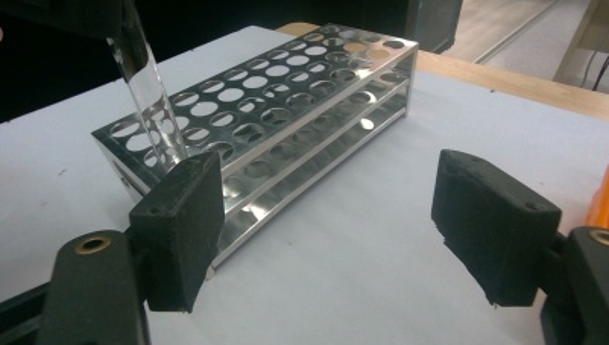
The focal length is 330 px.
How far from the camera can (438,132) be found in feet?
1.012

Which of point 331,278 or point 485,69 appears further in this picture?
point 485,69

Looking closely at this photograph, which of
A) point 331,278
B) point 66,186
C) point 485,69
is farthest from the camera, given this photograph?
point 485,69

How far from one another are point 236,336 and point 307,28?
1.790 ft

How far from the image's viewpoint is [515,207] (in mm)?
70

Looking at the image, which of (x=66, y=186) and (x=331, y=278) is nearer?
(x=331, y=278)

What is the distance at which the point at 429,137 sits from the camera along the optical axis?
304 millimetres

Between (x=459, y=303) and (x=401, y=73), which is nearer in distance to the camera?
(x=459, y=303)

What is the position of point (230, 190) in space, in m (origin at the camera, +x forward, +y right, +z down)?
(0.207, -0.047, 0.011)

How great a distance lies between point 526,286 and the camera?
74 mm

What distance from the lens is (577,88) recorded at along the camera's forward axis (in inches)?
15.17

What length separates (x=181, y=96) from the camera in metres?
0.244

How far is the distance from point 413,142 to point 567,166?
0.120 metres

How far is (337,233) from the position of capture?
0.762 feet

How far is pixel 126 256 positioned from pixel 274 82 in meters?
0.203

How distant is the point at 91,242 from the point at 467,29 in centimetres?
265.7

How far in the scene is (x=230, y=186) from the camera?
20.9cm

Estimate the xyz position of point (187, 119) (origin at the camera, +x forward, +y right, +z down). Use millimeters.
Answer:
(220, -78, -35)

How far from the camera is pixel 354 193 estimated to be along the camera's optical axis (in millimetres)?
259

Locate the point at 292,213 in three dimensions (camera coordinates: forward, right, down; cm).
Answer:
(24.8, -0.9, 3.1)

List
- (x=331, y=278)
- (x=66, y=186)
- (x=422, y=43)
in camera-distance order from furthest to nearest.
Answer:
(x=422, y=43)
(x=66, y=186)
(x=331, y=278)

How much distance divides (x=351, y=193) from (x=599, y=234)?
0.640 ft

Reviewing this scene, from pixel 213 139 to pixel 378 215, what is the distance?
12.8 centimetres
